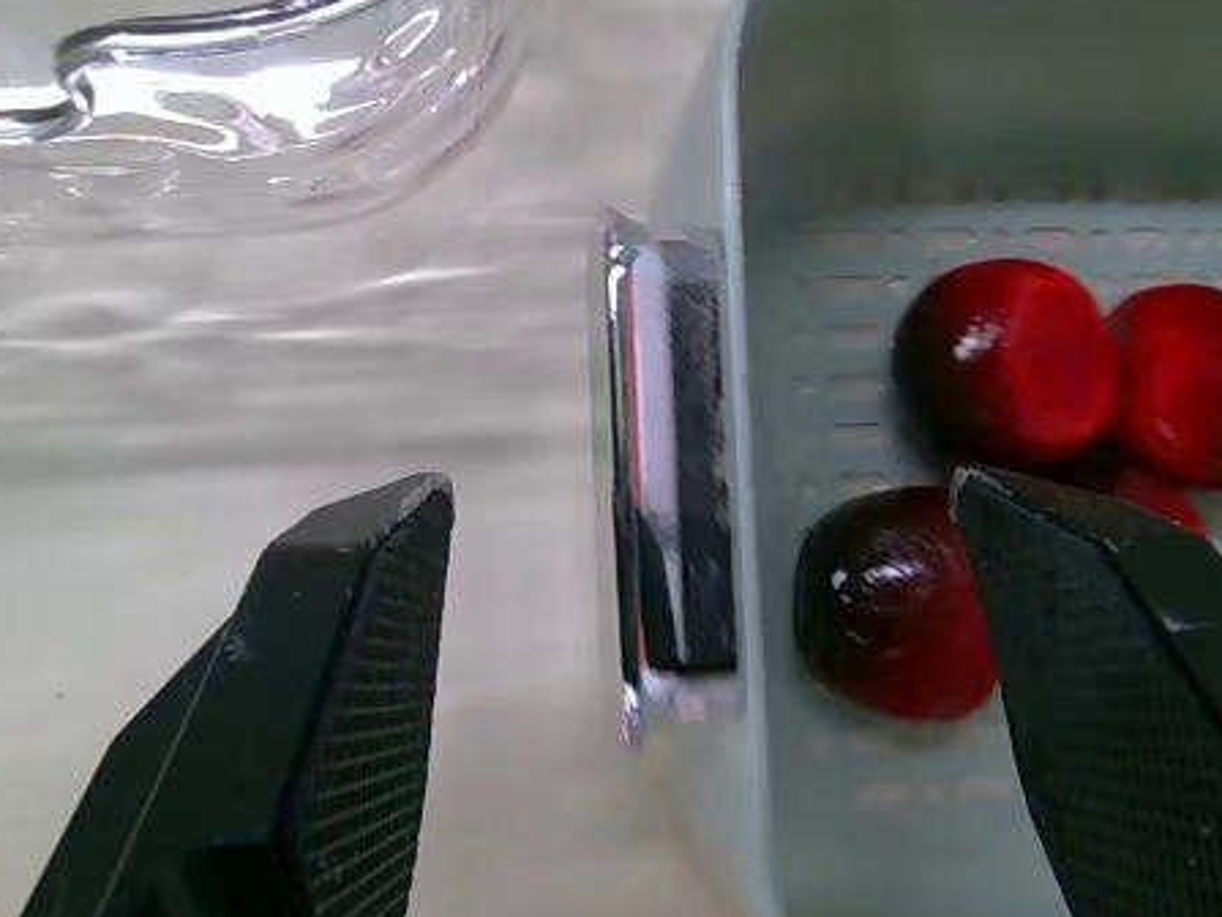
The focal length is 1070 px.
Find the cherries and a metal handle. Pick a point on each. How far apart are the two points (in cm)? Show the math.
Cherries: pixel (1010, 367), depth ≈ 14.7 cm
Metal handle: pixel (672, 481), depth ≈ 9.4 cm
Offset in the image plane ≈ 5.1 cm
Depth offset = 14.7 - 9.4 = 5.3 cm
Total distance = √(offset in the image plane² + depth offset²) = √(5.1² + 5.3²) = 7.4 cm
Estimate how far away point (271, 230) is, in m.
0.156
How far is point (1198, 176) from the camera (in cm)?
17.2
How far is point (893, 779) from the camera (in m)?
0.153
